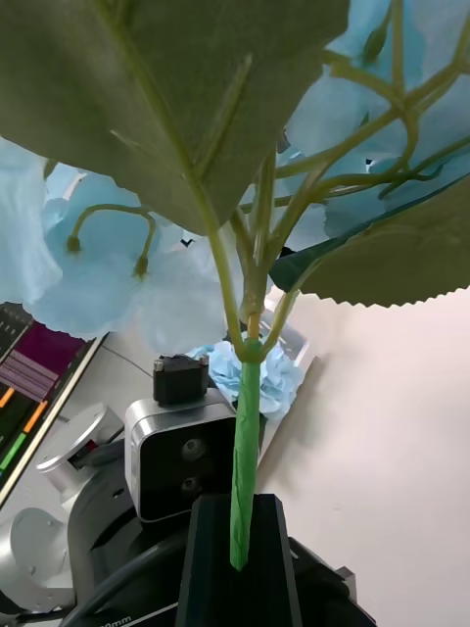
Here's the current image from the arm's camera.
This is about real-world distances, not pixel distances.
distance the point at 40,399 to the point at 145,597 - 1805 mm
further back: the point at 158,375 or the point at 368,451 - the point at 368,451
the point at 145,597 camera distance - 133 mm
